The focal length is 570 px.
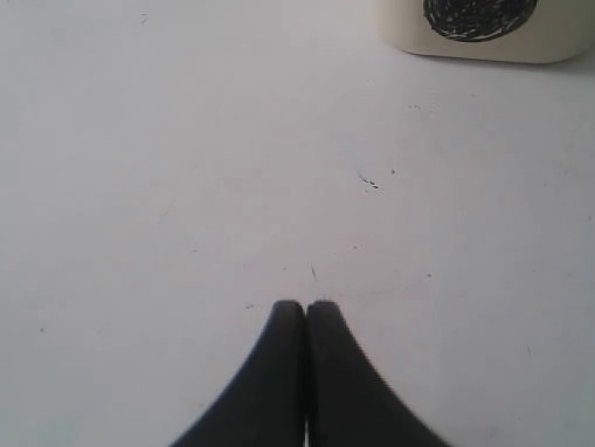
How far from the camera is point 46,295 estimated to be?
283 millimetres

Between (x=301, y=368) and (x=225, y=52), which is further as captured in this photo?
(x=225, y=52)

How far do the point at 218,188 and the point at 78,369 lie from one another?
118mm

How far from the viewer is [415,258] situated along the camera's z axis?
0.285m

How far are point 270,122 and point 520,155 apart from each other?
151 millimetres

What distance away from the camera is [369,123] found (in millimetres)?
357

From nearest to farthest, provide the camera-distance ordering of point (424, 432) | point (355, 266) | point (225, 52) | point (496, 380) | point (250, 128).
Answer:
point (424, 432) < point (496, 380) < point (355, 266) < point (250, 128) < point (225, 52)

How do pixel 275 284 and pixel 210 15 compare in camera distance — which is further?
pixel 210 15

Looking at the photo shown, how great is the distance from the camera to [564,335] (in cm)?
25.3

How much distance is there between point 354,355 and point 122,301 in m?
0.205

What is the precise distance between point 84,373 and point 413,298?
149 mm

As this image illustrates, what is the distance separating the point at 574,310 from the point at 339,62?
0.753 ft

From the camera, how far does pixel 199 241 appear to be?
0.981 ft

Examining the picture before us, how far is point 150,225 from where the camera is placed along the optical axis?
0.309 metres

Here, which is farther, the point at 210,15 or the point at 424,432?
the point at 210,15

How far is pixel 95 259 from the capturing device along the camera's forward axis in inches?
11.63

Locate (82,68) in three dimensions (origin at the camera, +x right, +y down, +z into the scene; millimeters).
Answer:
(-157, -113, 418)

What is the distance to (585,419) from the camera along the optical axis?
0.228m

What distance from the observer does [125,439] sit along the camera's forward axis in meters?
0.235

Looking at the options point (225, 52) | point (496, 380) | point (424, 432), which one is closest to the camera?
point (424, 432)

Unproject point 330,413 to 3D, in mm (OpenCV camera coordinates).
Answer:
(4, 25, 79)

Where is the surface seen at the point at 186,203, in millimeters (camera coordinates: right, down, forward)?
(-62, -11, 318)

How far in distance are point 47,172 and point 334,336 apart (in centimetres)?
29.1
